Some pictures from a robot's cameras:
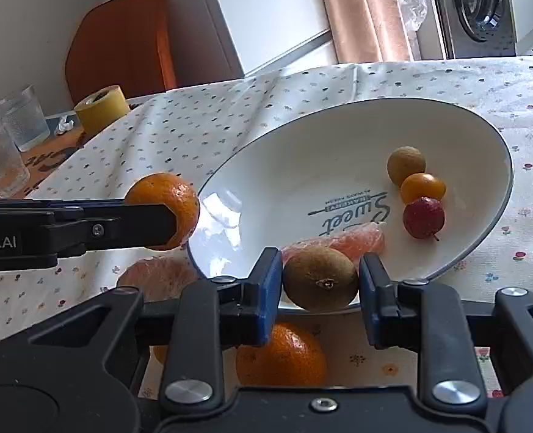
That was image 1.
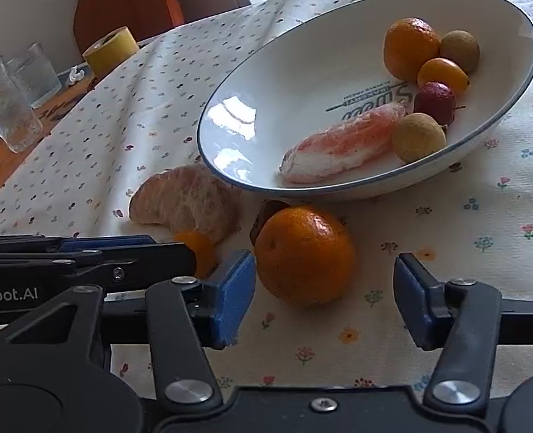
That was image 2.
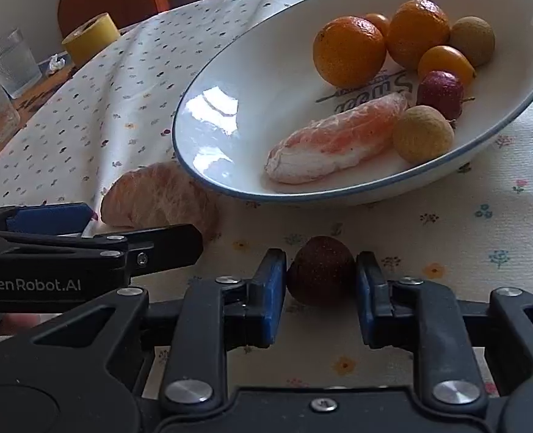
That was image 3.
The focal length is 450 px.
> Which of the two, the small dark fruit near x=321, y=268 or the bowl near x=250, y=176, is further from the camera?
the bowl
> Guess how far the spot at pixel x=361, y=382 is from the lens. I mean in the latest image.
5.7 inches
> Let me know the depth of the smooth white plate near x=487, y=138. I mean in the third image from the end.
10.2 inches
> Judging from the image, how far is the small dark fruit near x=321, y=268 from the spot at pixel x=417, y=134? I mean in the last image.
3.1 inches
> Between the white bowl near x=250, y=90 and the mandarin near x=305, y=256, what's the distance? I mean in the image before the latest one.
6.7 inches
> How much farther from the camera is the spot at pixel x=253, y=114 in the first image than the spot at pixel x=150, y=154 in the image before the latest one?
5.5 inches
